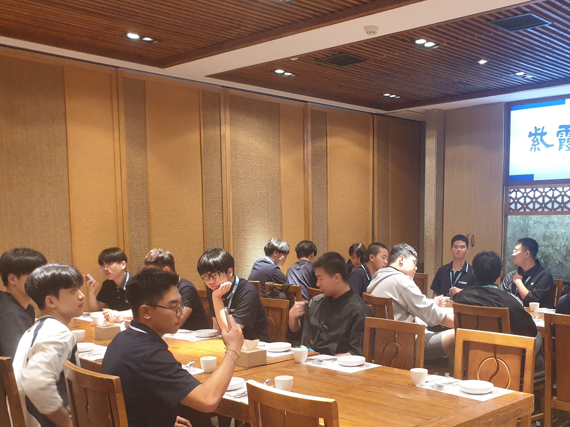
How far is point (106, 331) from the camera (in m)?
4.370
